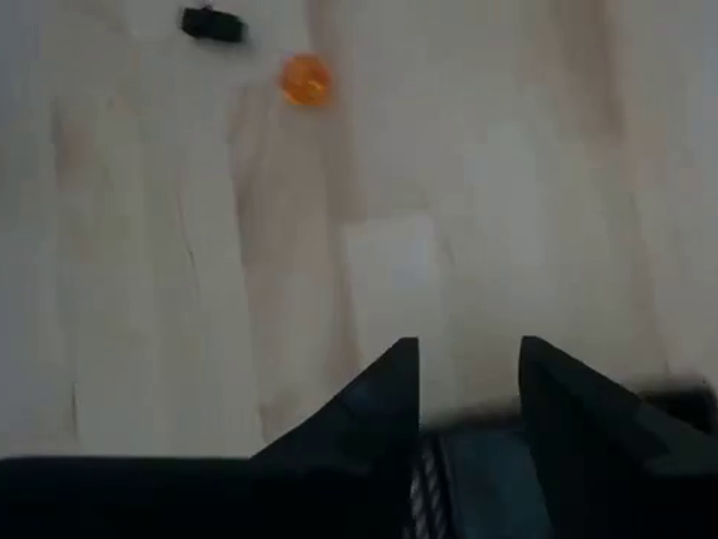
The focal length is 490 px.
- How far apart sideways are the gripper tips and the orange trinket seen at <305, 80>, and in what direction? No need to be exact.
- That's 6 centimetres left.
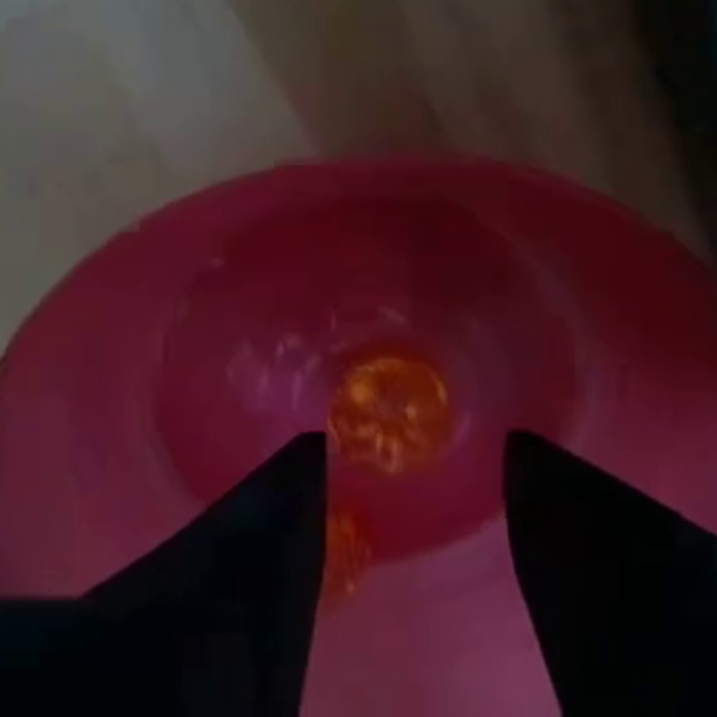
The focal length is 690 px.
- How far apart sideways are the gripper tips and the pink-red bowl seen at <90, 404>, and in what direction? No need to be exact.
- That's 6 centimetres left.
